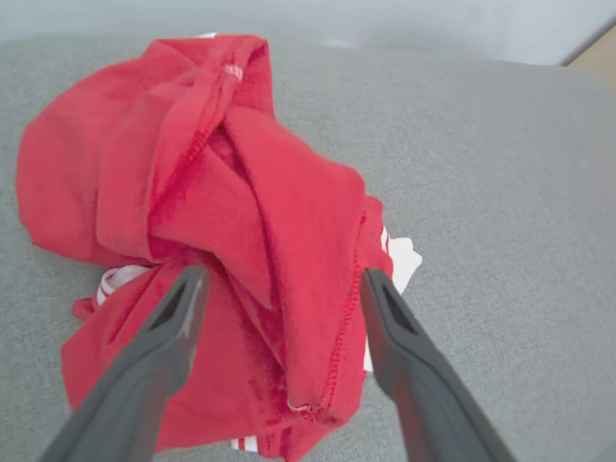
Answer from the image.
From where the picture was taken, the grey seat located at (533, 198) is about 15.0 in away.
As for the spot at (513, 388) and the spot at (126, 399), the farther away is the spot at (513, 388).
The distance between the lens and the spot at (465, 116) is 15.7 in.
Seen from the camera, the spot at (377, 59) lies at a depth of 16.1 in.
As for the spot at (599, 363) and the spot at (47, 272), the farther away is the spot at (599, 363).
